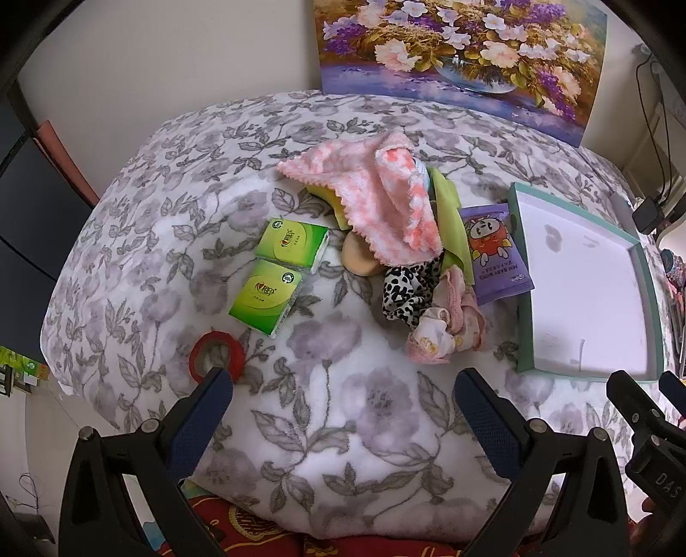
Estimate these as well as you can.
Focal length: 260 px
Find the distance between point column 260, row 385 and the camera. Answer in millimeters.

Around 222 millimeters

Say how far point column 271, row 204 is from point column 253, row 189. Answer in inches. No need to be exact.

Around 2 inches

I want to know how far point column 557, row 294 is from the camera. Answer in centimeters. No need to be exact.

Around 23 centimeters

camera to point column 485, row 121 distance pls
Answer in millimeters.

Around 370 millimeters

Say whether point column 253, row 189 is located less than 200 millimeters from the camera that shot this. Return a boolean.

False

